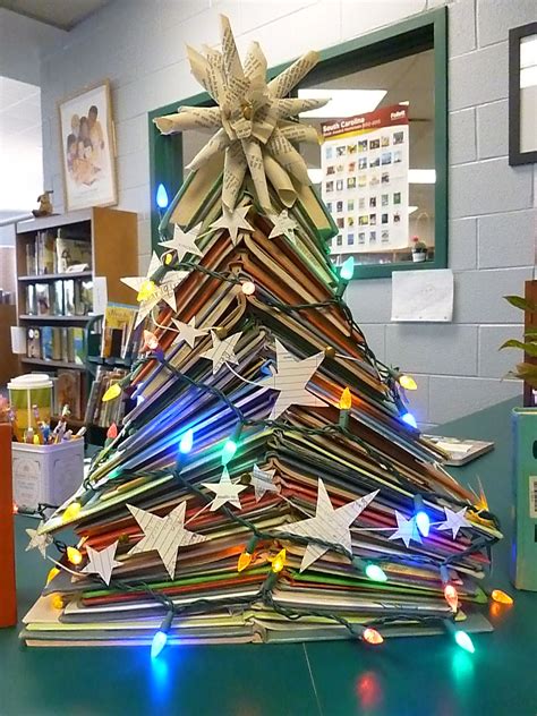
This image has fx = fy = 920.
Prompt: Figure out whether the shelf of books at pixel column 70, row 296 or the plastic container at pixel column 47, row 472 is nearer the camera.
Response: the plastic container

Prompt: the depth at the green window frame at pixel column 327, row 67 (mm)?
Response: 3165 mm

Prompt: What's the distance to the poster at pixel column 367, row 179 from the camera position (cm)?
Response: 307 cm

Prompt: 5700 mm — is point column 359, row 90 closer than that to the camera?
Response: yes

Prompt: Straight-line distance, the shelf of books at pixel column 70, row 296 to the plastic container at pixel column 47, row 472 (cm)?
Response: 263 cm

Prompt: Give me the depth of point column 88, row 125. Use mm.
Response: 4201 mm

